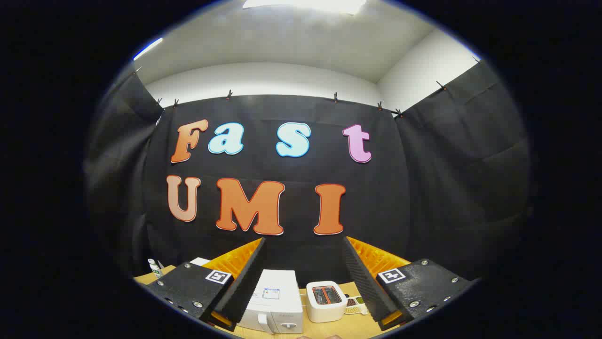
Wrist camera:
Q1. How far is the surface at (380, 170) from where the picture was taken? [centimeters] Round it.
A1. Roughly 79 cm

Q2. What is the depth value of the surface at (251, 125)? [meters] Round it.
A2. Roughly 0.80 m

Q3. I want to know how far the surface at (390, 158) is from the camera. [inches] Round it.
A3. Roughly 32 in

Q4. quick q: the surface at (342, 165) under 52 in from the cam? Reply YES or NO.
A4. YES

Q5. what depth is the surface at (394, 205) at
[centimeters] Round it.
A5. Roughly 73 cm

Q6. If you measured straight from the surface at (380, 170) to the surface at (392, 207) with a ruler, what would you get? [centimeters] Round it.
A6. Roughly 25 cm

